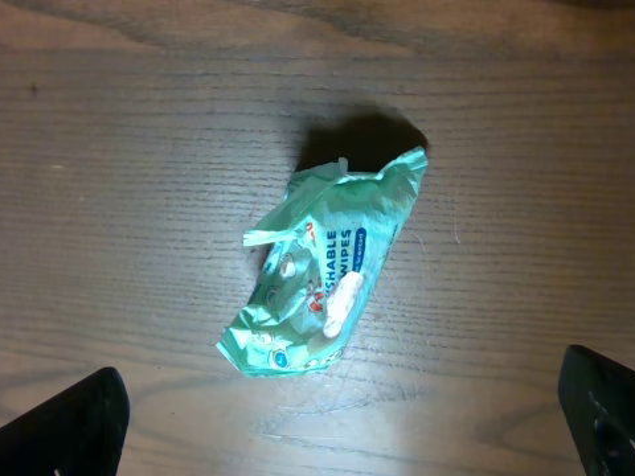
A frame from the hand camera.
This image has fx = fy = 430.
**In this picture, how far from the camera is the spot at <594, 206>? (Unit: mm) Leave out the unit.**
186

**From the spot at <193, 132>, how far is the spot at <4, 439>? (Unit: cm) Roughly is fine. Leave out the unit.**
15

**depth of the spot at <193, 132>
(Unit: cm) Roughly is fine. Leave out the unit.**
19

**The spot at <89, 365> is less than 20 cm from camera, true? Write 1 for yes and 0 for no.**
0

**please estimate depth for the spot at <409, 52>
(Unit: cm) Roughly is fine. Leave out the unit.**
17

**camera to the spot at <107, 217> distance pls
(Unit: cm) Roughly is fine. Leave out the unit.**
22

